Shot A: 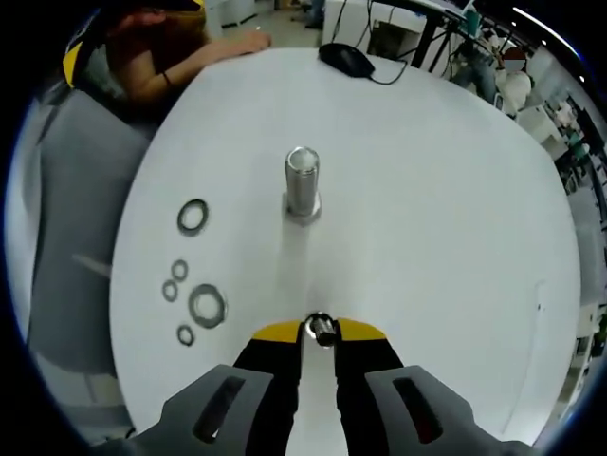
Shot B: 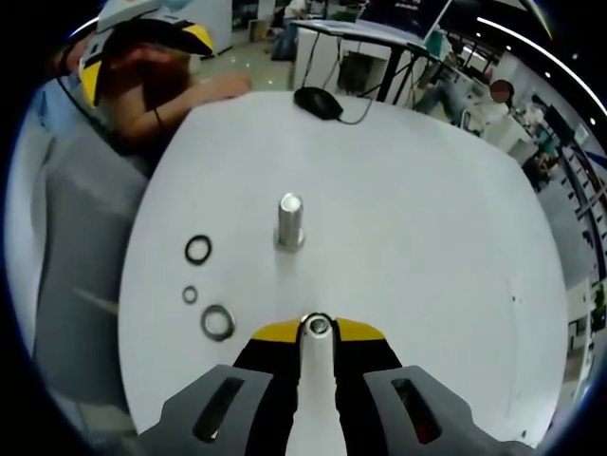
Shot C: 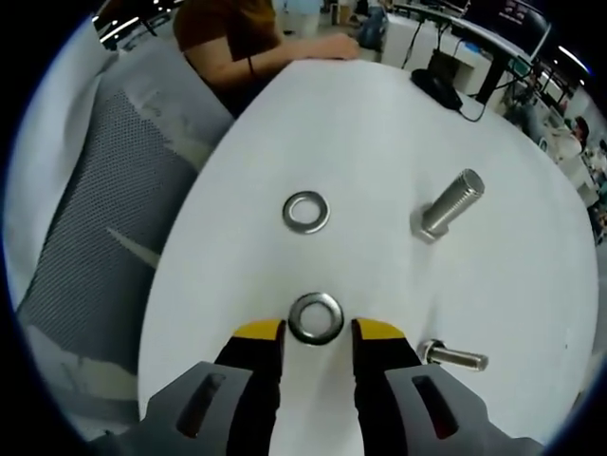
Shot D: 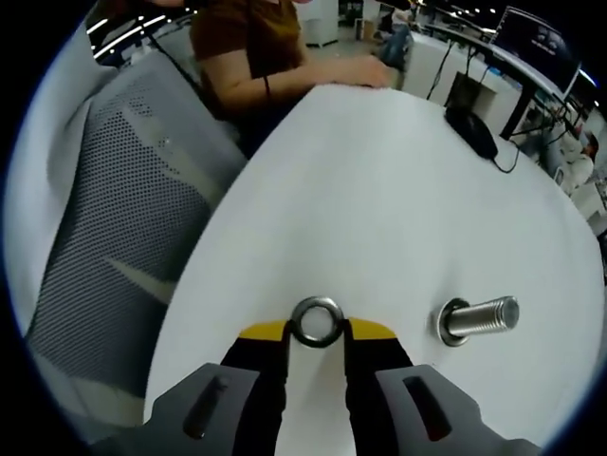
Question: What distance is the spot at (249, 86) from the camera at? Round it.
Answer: 30 centimeters

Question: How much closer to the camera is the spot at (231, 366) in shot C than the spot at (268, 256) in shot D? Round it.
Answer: 9 centimeters

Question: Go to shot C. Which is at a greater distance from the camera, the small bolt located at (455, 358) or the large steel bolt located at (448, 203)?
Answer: the large steel bolt

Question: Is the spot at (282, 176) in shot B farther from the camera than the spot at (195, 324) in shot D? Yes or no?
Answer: yes

